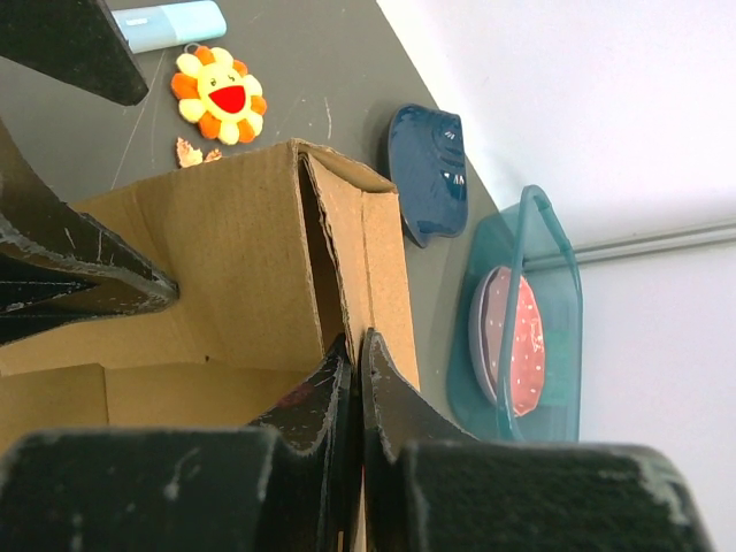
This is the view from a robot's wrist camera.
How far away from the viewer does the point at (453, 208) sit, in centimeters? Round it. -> approx. 53 cm
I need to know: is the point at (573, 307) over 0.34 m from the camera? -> yes
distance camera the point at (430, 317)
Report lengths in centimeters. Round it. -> approx. 51 cm
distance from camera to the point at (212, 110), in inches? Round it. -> approx. 12 in
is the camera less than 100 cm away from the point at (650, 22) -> yes
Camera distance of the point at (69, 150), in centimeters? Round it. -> approx. 24 cm
